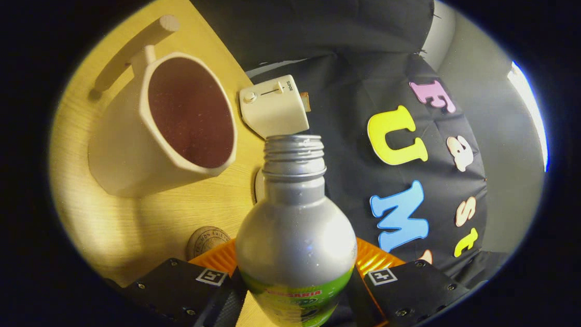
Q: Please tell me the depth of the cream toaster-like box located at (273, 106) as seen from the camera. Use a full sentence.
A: In this image, the depth of the cream toaster-like box located at (273, 106) is roughly 39.7cm.
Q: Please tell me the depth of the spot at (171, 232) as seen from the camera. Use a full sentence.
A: In this image, the depth of the spot at (171, 232) is roughly 13.4cm.
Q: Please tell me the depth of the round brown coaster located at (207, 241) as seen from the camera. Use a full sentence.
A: In this image, the depth of the round brown coaster located at (207, 241) is roughly 17.2cm.
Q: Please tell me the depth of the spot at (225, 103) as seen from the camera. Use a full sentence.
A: In this image, the depth of the spot at (225, 103) is roughly 10.7cm.
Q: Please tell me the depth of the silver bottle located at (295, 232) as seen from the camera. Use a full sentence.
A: In this image, the depth of the silver bottle located at (295, 232) is roughly 6.8cm.
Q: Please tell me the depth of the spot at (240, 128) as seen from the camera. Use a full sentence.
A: In this image, the depth of the spot at (240, 128) is roughly 41.1cm.
